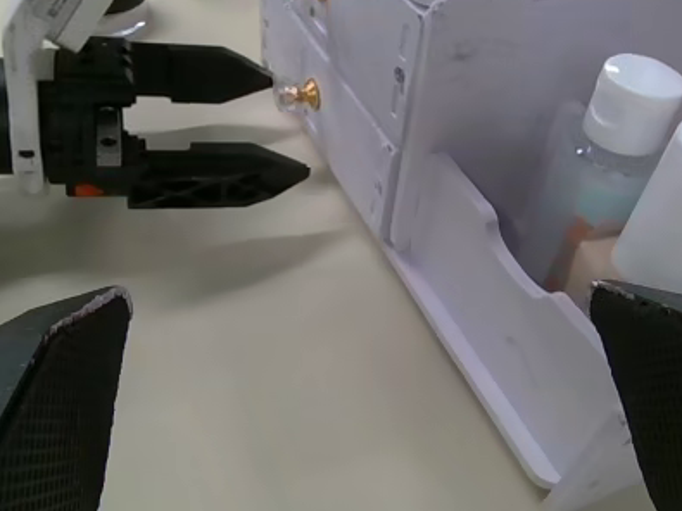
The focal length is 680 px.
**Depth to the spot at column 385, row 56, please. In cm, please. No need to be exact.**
23 cm.

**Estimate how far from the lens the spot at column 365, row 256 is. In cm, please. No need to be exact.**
29 cm.

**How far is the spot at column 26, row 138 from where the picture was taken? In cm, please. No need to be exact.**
24 cm.

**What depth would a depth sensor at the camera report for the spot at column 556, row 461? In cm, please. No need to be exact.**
21 cm.

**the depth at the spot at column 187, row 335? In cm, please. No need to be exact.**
25 cm.

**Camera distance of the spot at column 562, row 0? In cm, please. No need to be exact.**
22 cm.

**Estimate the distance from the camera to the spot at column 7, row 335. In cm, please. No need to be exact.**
7 cm.

